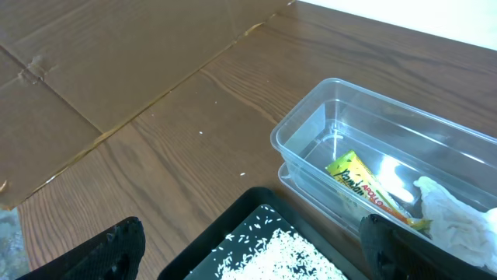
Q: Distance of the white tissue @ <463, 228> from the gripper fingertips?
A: 11.5 in
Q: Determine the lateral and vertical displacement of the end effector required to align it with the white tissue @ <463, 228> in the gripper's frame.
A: right 8.9 in / down 5.1 in
